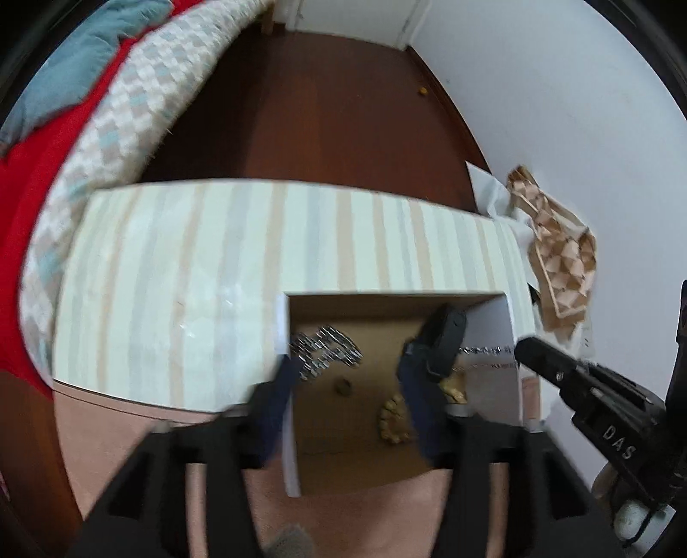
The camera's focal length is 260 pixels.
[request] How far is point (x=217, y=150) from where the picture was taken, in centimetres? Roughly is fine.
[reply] 74 cm
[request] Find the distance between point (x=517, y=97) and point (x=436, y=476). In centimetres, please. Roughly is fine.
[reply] 127 cm
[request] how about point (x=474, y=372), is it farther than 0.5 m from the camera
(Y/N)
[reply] N
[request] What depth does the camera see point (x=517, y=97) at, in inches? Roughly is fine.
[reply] 27 in
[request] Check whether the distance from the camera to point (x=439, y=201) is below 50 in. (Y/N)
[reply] Y
